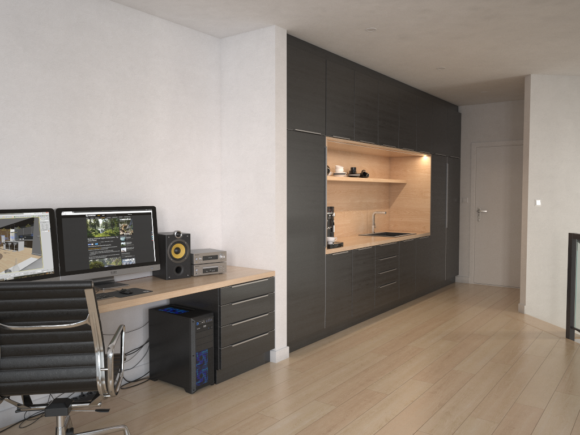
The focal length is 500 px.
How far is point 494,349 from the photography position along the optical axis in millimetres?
4433

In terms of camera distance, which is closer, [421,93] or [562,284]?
[562,284]

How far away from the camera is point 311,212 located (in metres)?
4.45

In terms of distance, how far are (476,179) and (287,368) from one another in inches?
193

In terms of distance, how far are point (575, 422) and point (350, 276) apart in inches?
94.5

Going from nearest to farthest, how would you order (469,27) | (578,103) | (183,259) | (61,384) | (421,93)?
(61,384) → (183,259) → (469,27) → (578,103) → (421,93)

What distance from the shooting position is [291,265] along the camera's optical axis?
4230mm

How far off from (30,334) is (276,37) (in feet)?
9.19

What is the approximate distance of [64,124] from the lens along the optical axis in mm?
3219

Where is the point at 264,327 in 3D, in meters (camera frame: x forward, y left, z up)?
(3.96, 0.20, -0.87)

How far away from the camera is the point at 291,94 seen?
416cm

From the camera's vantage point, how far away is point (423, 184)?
6767mm

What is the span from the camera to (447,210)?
7.27 meters

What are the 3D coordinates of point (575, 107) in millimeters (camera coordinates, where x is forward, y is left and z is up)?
(5694, -3233, 1242)

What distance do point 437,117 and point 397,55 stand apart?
2.23m

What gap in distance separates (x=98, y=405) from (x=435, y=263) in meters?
5.33

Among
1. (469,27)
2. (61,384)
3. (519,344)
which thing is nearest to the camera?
(61,384)

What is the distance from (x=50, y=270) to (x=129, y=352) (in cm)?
95

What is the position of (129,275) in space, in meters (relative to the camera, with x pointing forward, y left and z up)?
(3.64, 1.16, -0.42)

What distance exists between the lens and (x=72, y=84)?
10.7ft

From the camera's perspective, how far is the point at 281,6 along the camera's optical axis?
356 centimetres

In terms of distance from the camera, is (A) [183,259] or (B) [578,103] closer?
(A) [183,259]
